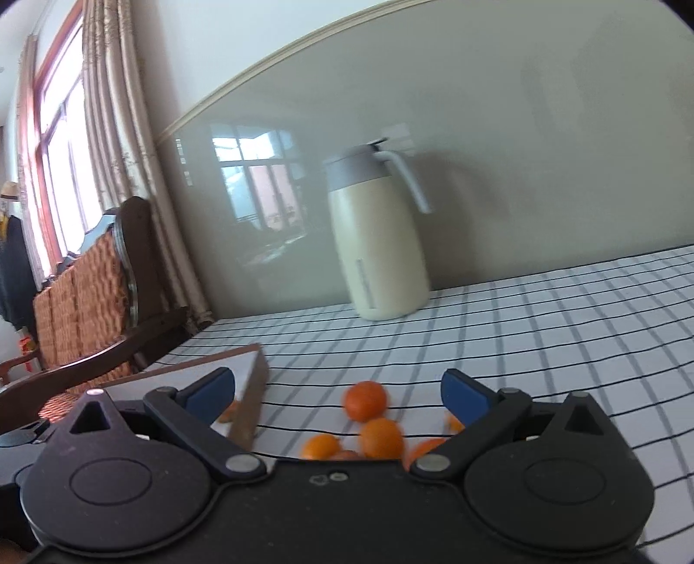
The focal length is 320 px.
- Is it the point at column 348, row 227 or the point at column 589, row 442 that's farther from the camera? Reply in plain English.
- The point at column 348, row 227 lies farther out.
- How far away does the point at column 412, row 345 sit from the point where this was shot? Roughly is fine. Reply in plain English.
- About 401 millimetres from the camera.
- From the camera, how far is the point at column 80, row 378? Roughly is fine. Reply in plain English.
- Somewhere near 489 millimetres.
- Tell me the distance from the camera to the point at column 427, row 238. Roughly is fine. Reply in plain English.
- It's about 568 millimetres away.
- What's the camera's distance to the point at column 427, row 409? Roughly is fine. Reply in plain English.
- Depth: 276 millimetres.
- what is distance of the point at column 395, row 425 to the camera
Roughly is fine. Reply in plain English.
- The camera is 223 millimetres from the point at column 395, row 425.
